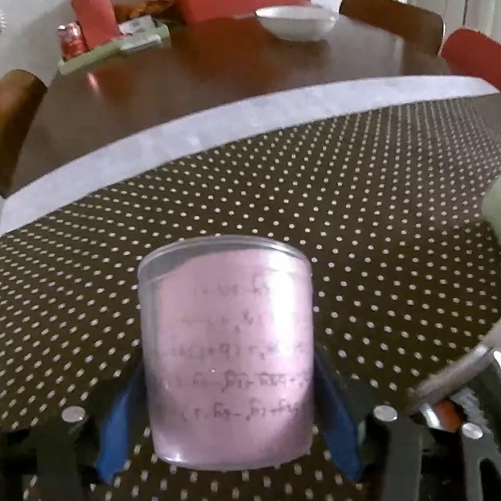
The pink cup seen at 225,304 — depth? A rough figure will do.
3 inches
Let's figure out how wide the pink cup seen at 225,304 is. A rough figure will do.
2 inches
